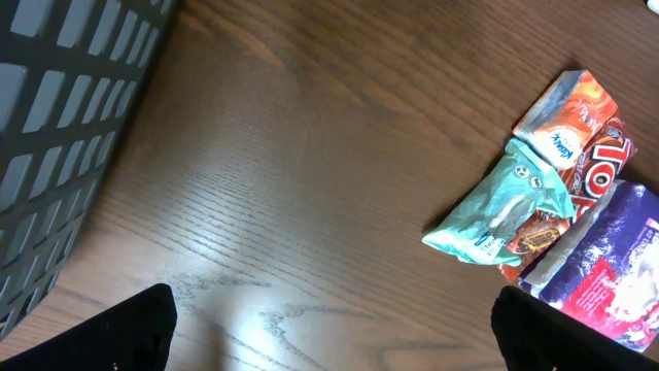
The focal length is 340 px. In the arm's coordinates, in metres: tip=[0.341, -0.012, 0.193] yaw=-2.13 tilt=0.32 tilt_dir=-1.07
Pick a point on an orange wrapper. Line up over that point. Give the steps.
Orange wrapper: at (568, 114)
Going straight down, the gripper lands at: (293, 183)
Offset right in the picture ~ 0.230 m
Offset up in the picture ~ 0.061 m
Picture right, in the arm's axes = (cos(yaw), sin(yaw)) = (cos(-2.13), sin(-2.13)) = (-0.531, -0.848)
Picture up, in the arm's axes = (-sin(yaw), cos(yaw)) = (0.848, -0.531)
Move = offset right * picture right + offset up * picture up = 0.230 * (-0.531, -0.848) + 0.061 * (0.848, -0.531) = (-0.070, -0.227) m
Goal = tip + move = (0.341, -0.012) + (-0.070, -0.227) = (0.271, -0.239) m
Length of the move = sqrt((-0.070)**2 + (-0.227)**2) = 0.238 m
Already lined up (within 0.02 m)? 0.238 >= 0.02, so no
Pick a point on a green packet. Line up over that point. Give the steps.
Green packet: at (522, 189)
Going straight down, the gripper lands at: (293, 183)
Offset right in the picture ~ 0.190 m
Offset up in the picture ~ -0.002 m
Picture right, in the arm's axes = (cos(yaw), sin(yaw)) = (cos(-2.13), sin(-2.13)) = (-0.531, -0.848)
Picture up, in the arm's axes = (-sin(yaw), cos(yaw)) = (0.848, -0.531)
Move = offset right * picture right + offset up * picture up = 0.190 * (-0.531, -0.848) + (-0.002) * (0.848, -0.531) = (-0.103, -0.160) m
Goal = tip + move = (0.341, -0.012) + (-0.103, -0.160) = (0.238, -0.172) m
Length of the move = sqrt((-0.103)**2 + (-0.160)**2) = 0.190 m
Already lined up (within 0.02 m)? 0.190 >= 0.02, so no
